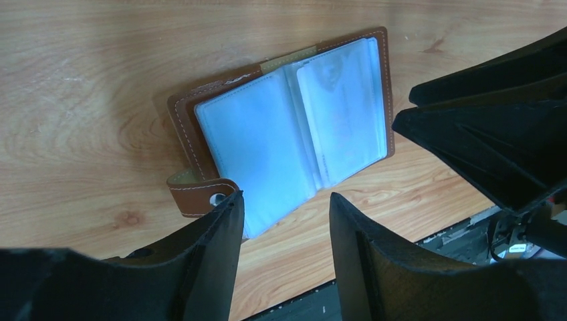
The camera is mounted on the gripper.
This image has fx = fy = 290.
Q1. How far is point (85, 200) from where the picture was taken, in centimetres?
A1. ~15.3 centimetres

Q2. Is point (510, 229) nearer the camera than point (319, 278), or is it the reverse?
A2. point (319, 278)

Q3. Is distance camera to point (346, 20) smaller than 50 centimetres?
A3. yes

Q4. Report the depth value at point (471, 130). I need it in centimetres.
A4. ~14.4 centimetres

